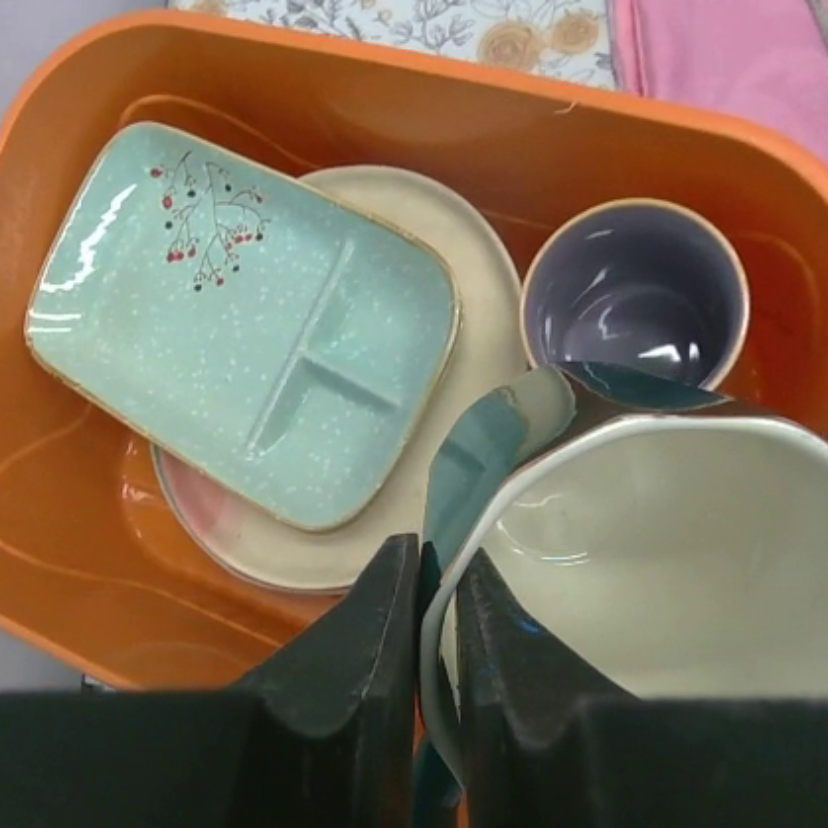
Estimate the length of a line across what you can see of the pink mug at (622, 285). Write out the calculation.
Physical size ≈ 8.2 cm
Opposite edges: (529, 273), (748, 303)
Apparent size = √((748 - 529)² + (303 - 273)²) = 221 px
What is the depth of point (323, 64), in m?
0.318
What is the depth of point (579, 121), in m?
0.289
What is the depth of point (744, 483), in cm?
14.2
